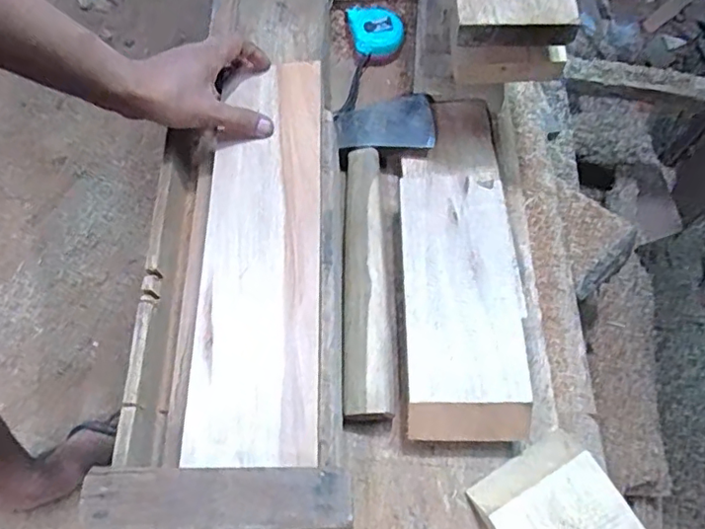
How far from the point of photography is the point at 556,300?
0.62 m

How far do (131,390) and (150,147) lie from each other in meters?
1.10

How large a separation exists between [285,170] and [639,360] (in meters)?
0.84

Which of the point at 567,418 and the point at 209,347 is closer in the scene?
the point at 209,347

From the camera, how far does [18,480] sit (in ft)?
3.29

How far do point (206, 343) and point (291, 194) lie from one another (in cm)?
15.7

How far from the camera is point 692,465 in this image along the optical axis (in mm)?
1370

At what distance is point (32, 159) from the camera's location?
1.42 m

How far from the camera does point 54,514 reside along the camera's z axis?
107.6cm

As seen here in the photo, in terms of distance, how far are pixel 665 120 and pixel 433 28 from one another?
816 millimetres

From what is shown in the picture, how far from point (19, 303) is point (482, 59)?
3.717ft

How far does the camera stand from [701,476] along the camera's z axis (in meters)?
1.36

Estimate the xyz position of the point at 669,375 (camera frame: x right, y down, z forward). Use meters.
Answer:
(0.779, 0.272, 1.445)

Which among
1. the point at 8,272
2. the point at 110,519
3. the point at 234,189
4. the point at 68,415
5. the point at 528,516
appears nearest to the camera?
the point at 110,519

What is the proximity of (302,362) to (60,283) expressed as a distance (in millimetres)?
1022

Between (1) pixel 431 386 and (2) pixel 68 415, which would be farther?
(2) pixel 68 415

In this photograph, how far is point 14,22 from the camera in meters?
0.44

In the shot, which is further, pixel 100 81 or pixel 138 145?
pixel 138 145

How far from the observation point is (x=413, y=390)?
50.6 cm

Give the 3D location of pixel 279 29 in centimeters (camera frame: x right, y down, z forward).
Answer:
(-8.5, -27.7, 69.2)

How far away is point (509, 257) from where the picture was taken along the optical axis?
57.3 centimetres

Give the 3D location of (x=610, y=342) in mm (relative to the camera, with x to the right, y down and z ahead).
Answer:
(455, 138, 1039)

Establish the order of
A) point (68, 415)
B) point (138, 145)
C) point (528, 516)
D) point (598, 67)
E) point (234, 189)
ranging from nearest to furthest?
point (528, 516), point (234, 189), point (598, 67), point (68, 415), point (138, 145)
